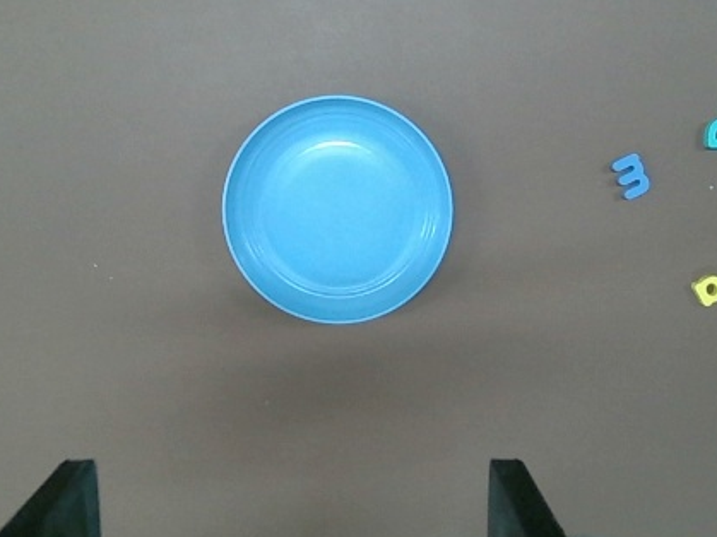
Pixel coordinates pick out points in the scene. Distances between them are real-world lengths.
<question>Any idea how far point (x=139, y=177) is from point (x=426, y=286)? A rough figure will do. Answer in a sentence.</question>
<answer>The segment joining point (x=139, y=177) and point (x=426, y=286) has a length of 276 millimetres.</answer>
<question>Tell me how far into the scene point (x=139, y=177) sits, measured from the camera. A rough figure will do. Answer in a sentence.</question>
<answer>In camera coordinates, point (x=139, y=177) has a depth of 581 millimetres.</answer>
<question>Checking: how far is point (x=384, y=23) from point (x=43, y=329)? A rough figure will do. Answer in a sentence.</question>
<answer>As the crow flies, point (x=384, y=23) to point (x=43, y=329) is 415 millimetres.</answer>
